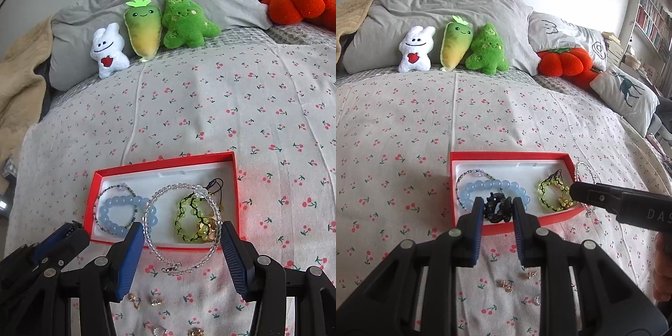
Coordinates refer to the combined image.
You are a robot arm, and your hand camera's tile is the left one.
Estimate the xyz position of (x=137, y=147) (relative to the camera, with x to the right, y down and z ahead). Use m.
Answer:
(-0.050, -0.033, 0.297)

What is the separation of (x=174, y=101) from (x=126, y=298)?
316mm

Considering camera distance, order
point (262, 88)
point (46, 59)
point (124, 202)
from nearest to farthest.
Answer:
point (124, 202) < point (262, 88) < point (46, 59)

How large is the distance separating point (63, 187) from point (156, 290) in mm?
276

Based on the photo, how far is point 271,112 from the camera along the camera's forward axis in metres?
0.241

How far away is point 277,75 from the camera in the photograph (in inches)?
9.89

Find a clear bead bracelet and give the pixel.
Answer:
(182,226)

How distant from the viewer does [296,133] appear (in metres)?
0.210

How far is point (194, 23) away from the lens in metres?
0.382

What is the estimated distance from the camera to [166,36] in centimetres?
43.6

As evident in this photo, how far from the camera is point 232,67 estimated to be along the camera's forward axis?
0.944 feet

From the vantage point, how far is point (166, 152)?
264mm

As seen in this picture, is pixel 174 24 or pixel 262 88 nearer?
pixel 262 88

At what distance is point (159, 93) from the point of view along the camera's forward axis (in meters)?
0.332

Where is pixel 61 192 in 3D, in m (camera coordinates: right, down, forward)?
(-0.222, 0.048, 0.331)

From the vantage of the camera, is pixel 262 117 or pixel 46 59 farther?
pixel 46 59

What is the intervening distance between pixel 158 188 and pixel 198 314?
150 millimetres

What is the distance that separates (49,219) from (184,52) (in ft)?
1.669
